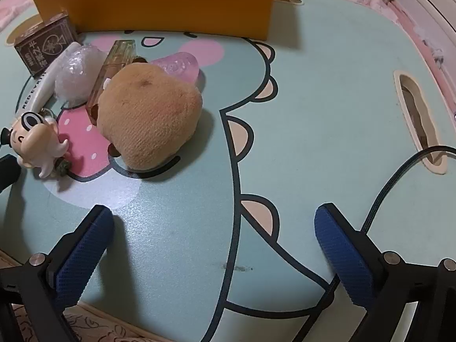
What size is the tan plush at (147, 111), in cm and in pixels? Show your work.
Real size ≈ 4.7 cm
Edges: (113, 146), (179, 80)
Size in pixels = √((179 − 113)² + (146 − 80)²) = 93 px
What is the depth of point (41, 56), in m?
0.164
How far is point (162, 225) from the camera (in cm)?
11.2
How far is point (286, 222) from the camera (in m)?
0.111
